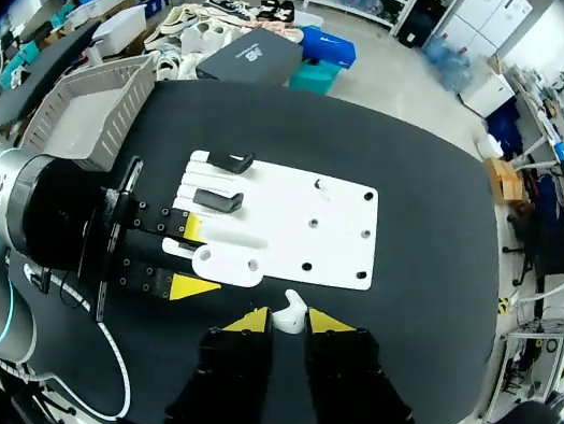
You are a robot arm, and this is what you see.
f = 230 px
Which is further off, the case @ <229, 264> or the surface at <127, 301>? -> The surface at <127, 301> is further.
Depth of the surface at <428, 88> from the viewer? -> The depth is 166.6 cm.
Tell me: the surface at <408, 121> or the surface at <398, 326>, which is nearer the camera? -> The surface at <398, 326> is nearer.
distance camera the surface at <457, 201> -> It's 36.9 cm away.
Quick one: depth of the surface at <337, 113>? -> The surface at <337, 113> sits about 39.1 cm away.
